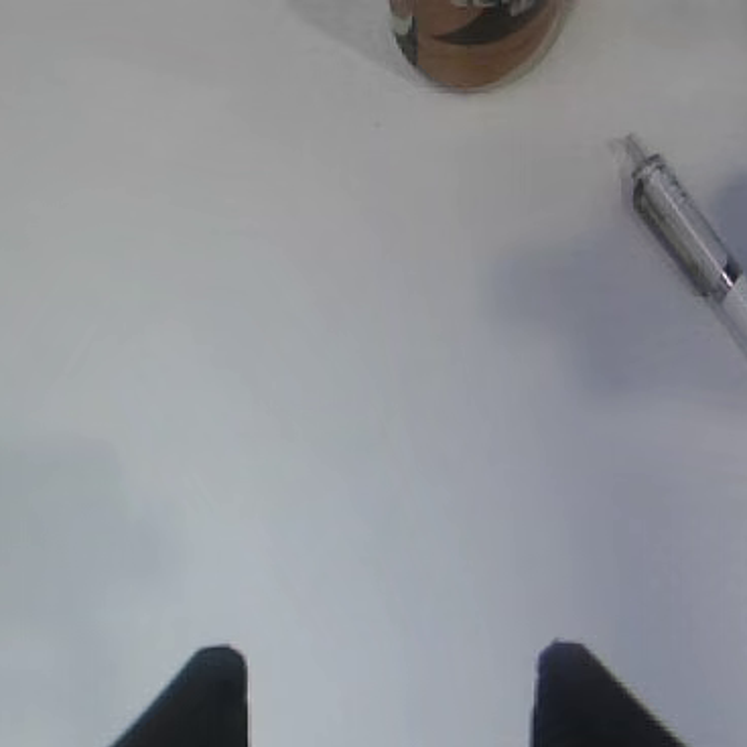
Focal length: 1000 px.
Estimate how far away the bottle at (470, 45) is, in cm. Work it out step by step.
Real span ≈ 5.0 cm
Endpoints: (400, 45), (549, 45)
Span in the image = 549 - 400 = 149 px
Depth = focal length × real span / span in the image = 1000 × 5.0 / 149 = 33.6 cm
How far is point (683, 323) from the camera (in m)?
0.336
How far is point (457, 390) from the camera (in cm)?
33.9
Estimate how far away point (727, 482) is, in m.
0.328
